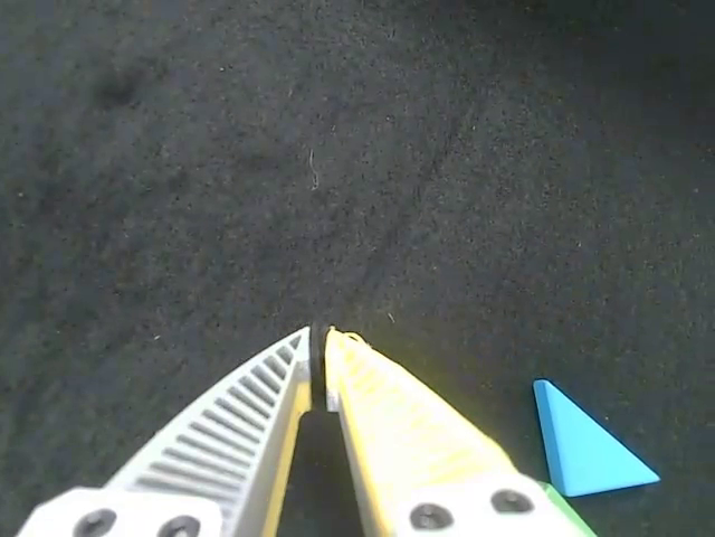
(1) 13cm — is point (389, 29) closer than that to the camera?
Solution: no
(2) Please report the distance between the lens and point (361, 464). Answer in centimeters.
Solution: 9.0cm
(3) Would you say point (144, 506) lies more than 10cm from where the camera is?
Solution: no
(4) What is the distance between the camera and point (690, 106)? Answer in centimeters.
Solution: 20.7cm
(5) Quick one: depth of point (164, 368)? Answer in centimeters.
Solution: 14.3cm
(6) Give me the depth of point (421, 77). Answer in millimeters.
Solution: 185mm
